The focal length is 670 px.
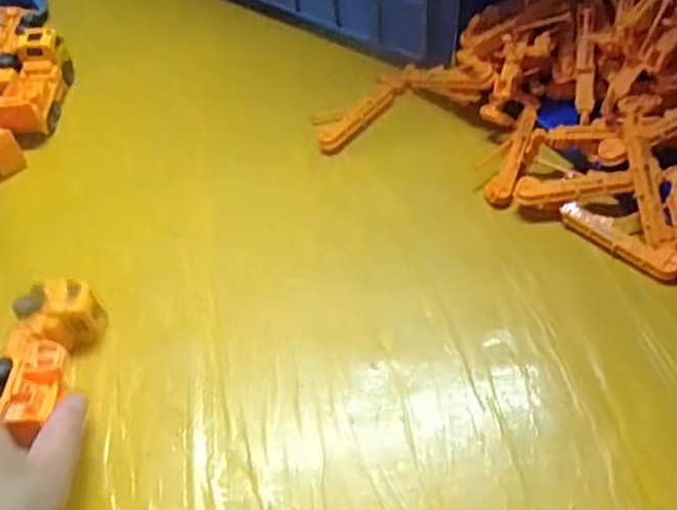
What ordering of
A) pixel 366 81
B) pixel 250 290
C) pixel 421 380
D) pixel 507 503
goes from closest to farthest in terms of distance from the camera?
pixel 507 503, pixel 421 380, pixel 250 290, pixel 366 81

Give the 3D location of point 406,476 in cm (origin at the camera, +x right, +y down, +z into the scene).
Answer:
(3.8, 12.3, 36.9)

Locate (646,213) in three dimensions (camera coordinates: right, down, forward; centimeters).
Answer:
(20.5, -2.7, 44.3)

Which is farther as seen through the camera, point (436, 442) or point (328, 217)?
point (328, 217)

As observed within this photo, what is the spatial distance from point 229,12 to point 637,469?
553 mm

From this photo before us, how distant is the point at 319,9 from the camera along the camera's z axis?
1.981 feet

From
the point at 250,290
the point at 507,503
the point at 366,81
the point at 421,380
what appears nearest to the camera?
the point at 507,503

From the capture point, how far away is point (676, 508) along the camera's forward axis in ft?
1.149

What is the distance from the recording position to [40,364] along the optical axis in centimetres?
38.1

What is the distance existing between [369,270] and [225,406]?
0.134 metres

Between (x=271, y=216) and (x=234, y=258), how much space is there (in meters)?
0.045

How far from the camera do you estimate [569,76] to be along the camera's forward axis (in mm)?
506

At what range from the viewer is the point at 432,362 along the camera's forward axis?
0.411 metres

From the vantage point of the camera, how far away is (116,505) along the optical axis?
14.49 inches

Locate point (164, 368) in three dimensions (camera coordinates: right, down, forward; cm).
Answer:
(-11.0, 7.1, 42.0)

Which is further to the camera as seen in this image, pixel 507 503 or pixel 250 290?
pixel 250 290

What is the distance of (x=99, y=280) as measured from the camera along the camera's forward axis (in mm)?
461

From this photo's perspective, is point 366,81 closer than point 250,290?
No

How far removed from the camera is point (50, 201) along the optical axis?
0.519 metres

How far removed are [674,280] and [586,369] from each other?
9.1 centimetres

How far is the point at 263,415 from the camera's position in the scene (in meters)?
0.396

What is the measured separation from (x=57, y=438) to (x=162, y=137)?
11.25 inches

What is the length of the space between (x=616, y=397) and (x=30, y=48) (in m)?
0.534
